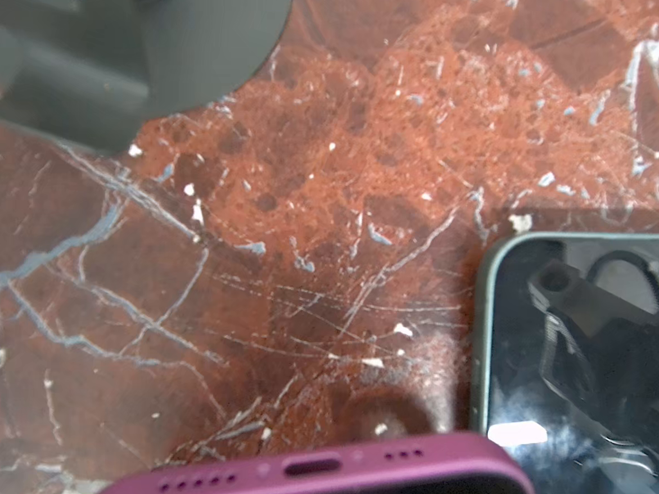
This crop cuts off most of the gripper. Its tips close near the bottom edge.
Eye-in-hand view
For the fingers to line up with the purple-cased phone at (198, 490), the hand should shift 1.7 cm to the left.
The purple-cased phone at (198, 490) lies at roughly 5.4 cm from the camera.
